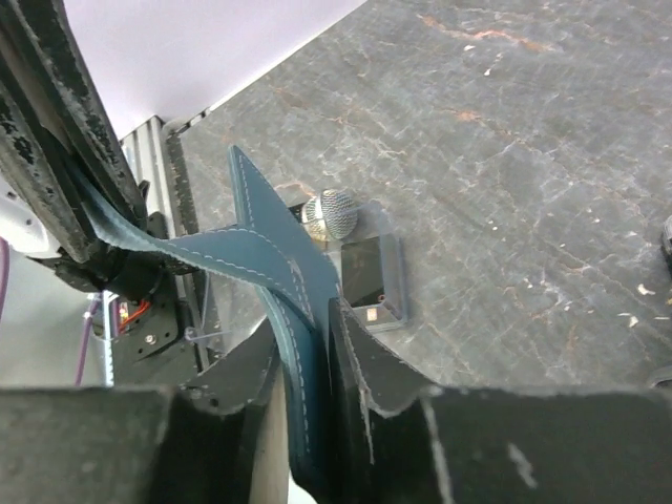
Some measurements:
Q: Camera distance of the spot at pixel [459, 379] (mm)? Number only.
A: 362
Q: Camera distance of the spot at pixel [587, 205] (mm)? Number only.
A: 379
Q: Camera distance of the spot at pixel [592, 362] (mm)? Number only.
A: 330
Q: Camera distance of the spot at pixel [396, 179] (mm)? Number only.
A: 471
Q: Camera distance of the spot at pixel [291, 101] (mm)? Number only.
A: 596
